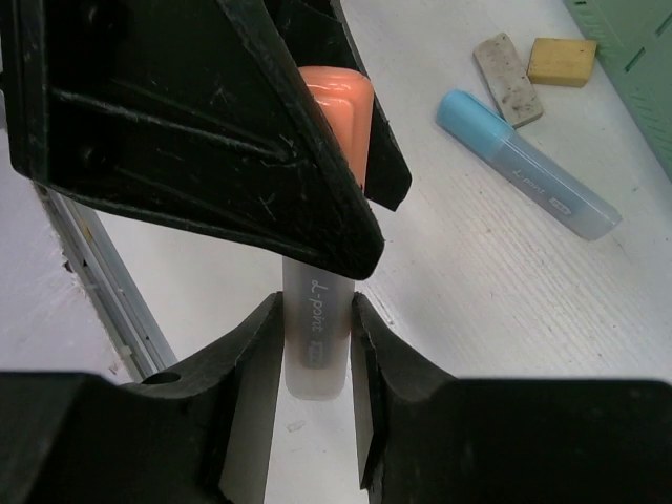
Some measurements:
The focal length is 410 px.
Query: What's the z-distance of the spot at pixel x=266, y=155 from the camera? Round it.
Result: Around 9cm.
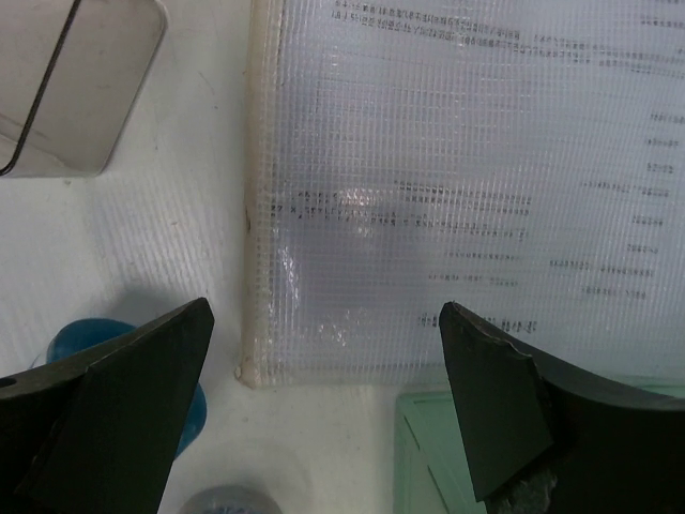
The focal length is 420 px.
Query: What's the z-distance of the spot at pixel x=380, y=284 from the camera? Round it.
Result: Around 20cm.
